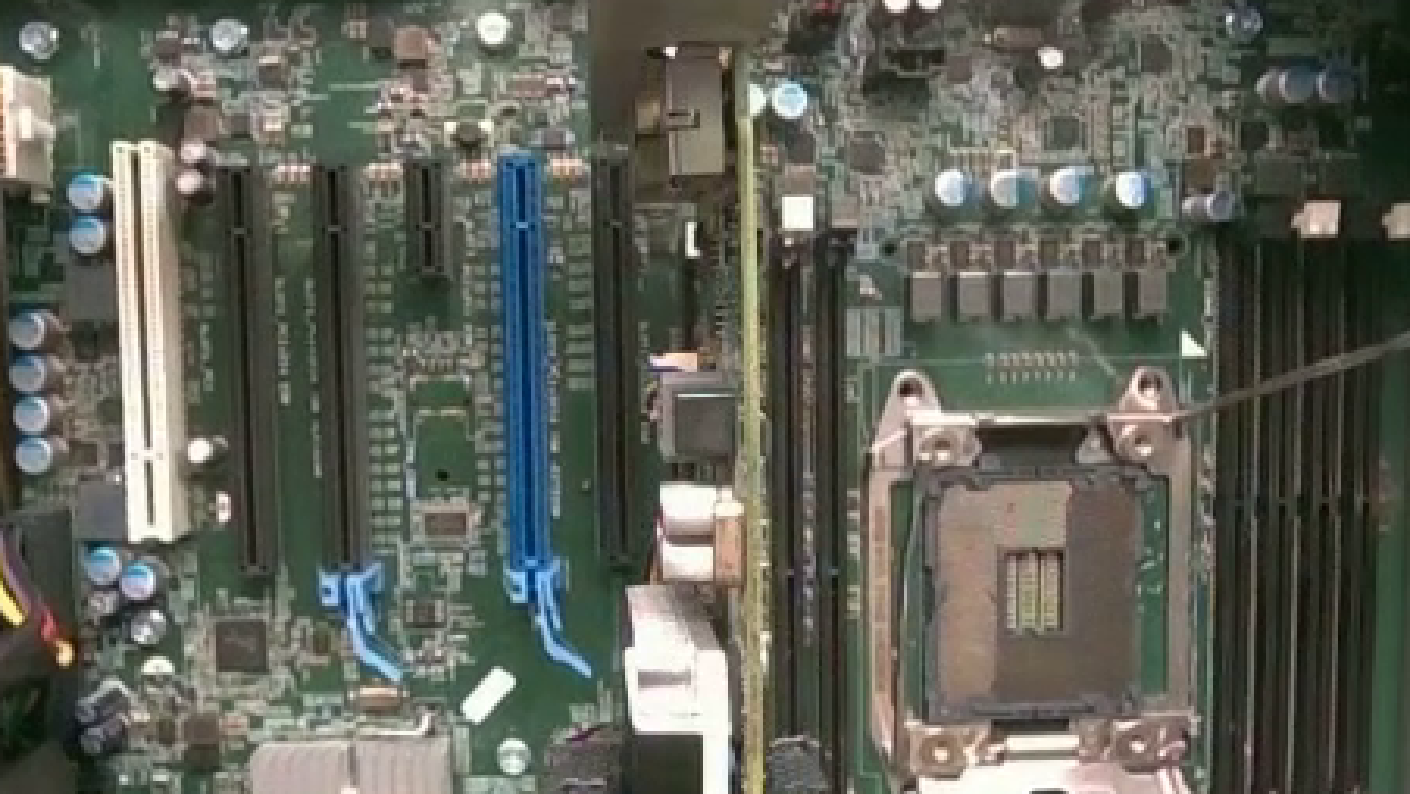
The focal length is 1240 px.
The CPU socket stays put; if you carried the motherboard at 376,373 there, would you move it right or left across the image? Format: JSON Answer: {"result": "right"}
For grasp planning: is the width of the CPU socket more than 20 centimeters? Format: JSON Answer: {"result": false}
Image-space vertical direction of the motherboard at 376,373 relative to the CPU socket: up or down? Format: JSON Answer: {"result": "up"}
